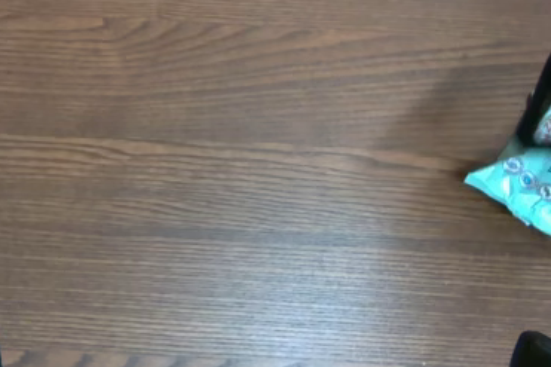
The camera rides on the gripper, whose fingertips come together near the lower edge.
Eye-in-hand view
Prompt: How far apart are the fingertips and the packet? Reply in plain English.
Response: 33.4 centimetres away.

